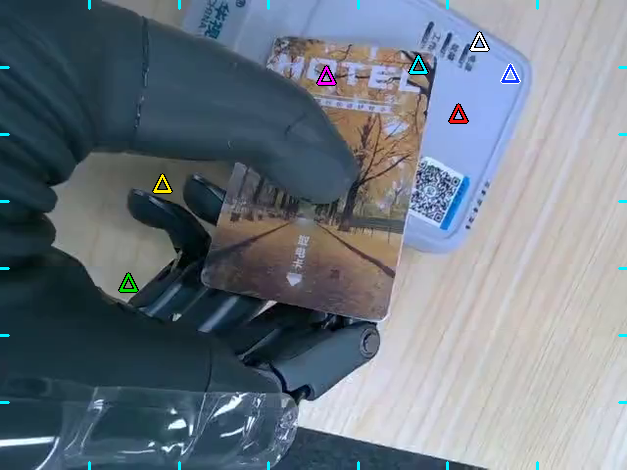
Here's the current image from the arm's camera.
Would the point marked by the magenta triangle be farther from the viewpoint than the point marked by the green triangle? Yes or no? no
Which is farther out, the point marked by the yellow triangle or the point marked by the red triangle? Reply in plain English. Farther: the point marked by the yellow triangle
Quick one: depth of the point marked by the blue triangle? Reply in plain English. 0.153 meters from the camera.
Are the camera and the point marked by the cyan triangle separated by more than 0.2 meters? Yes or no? no
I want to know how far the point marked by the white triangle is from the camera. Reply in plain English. Roughly 0.149 meters.
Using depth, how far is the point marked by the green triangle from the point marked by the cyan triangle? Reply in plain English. Roughly 0.147 meters in a straight line.
